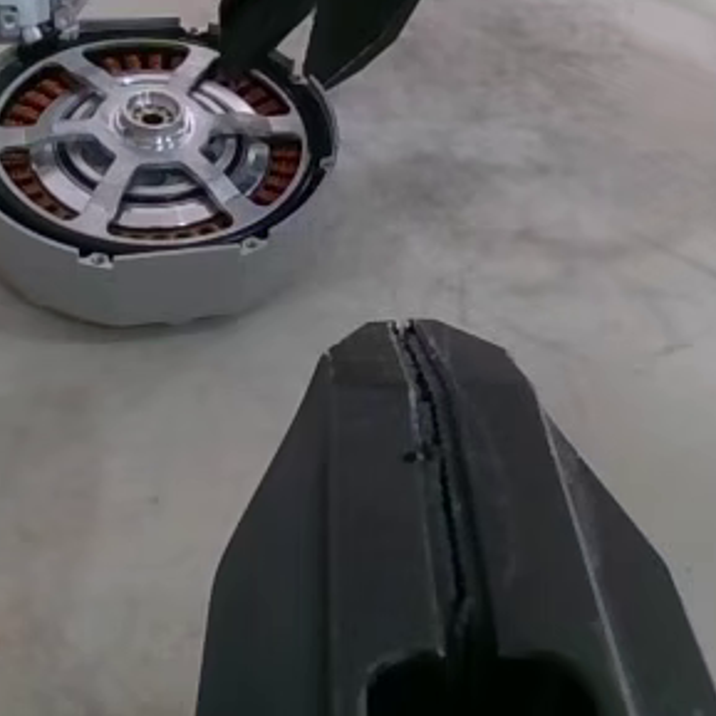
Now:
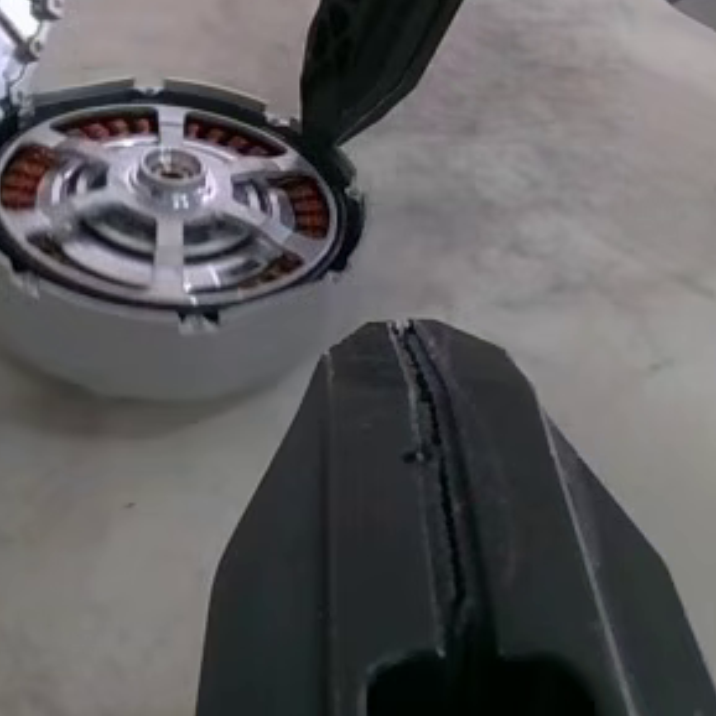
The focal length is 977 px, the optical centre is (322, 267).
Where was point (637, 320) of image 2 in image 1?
[646, 304]
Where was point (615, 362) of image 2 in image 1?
[626, 346]
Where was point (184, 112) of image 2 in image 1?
moved
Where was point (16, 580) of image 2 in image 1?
[47, 578]
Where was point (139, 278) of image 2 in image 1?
moved
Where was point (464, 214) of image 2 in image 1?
[472, 202]
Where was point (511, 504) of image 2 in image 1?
on the gripper
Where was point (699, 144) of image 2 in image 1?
[701, 126]
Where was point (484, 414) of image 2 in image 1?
on the gripper
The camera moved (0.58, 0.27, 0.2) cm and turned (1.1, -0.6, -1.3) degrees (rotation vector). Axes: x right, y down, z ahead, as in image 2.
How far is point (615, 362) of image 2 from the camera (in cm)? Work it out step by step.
Same point in image 1: (626, 346)
Lens distortion: small
With the camera's turn undone = (626, 346) rotated by (-1.1, 0.6, 1.3) degrees = (636, 372)
Parallax in x = 636 - 615 = 21 px
Pixels from centre = 636 - 322 = 314 px
Depth = (focal length * move right - pixels from centre * move ahead) / parallax = (977 * 0.58 - 314 * 0.2) / 21 = (566.66 - 62.8) / 21 = 503.86 / 21 = 24.0 cm
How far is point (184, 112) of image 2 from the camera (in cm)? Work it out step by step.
Same point in image 1: it moved, so can't triangulate
Depth ~ 24.2 cm
